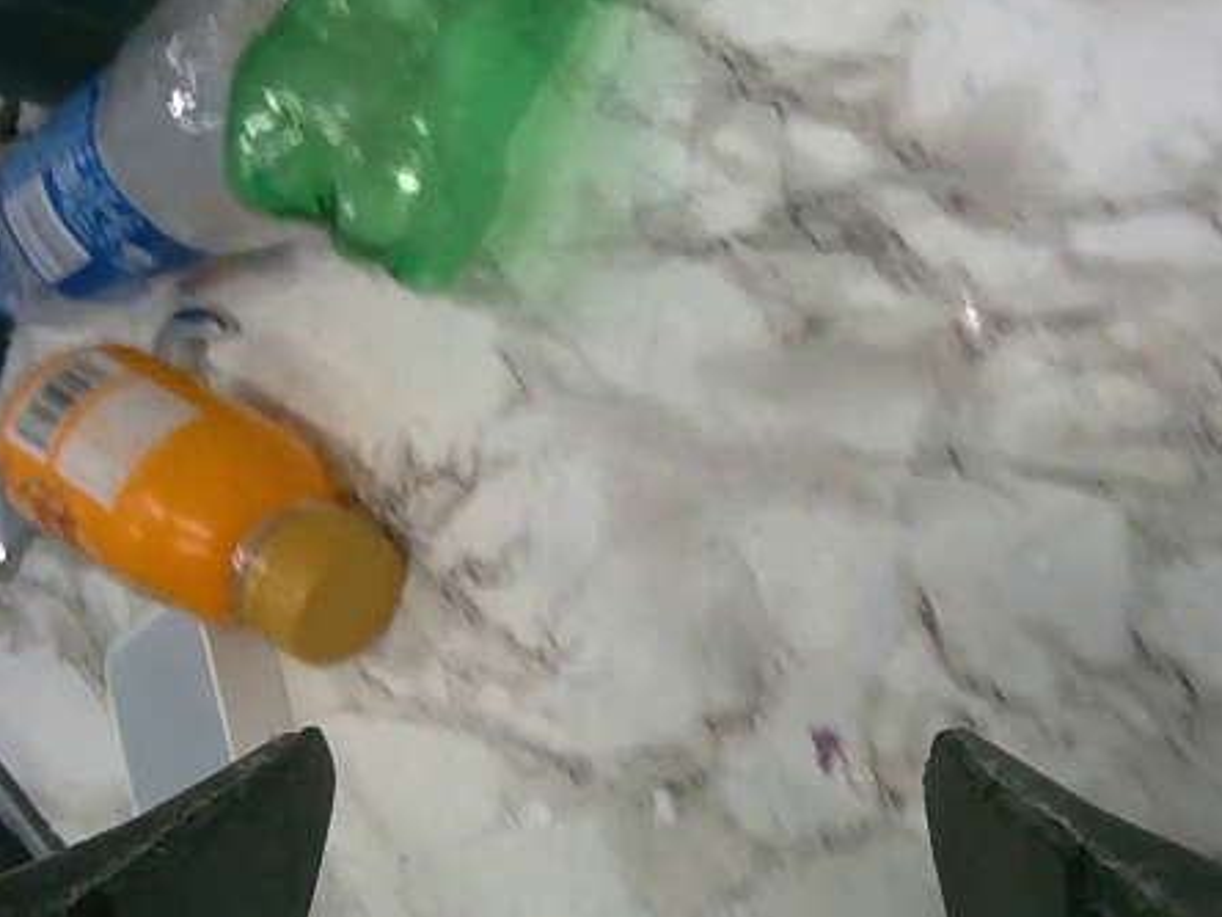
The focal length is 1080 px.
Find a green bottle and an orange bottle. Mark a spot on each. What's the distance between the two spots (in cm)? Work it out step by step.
Green bottle: at (378, 100), depth ~ 22.2 cm
Orange bottle: at (202, 499), depth ~ 27.7 cm
Gap in the image plane ~ 9.7 cm
Depth gap = 27.7 - 22.2 = 5.5 cm
Total distance = sqrt(gap in the image plane**2 + depth gap**2) = sqrt(9.7**2 + 5.5**2) = 11.2 cm
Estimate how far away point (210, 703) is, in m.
0.327
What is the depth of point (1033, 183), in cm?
19.1
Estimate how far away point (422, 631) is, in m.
0.298
